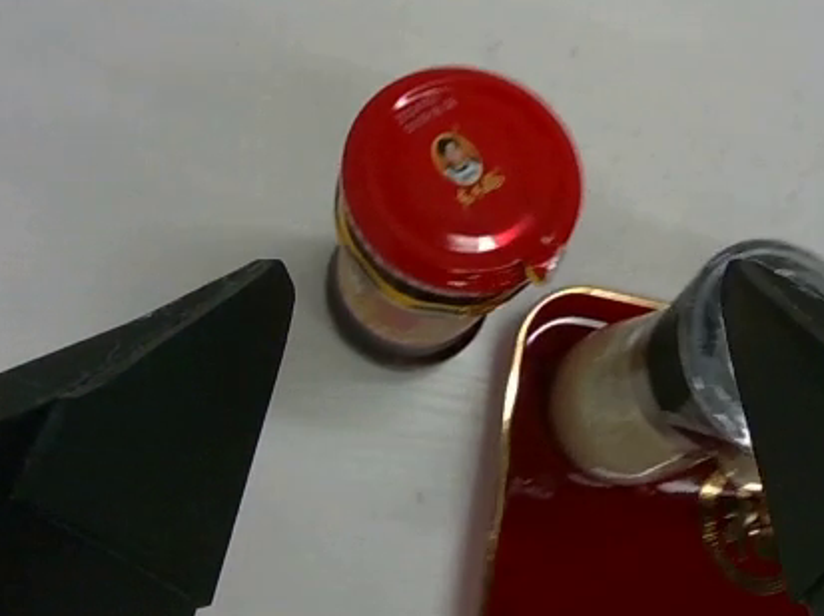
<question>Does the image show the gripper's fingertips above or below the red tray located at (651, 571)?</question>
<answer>Above</answer>
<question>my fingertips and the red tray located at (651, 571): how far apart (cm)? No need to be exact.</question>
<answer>~22 cm</answer>
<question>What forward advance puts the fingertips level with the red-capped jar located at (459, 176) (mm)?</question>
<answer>~52 mm</answer>
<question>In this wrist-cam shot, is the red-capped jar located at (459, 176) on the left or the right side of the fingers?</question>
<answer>Left</answer>
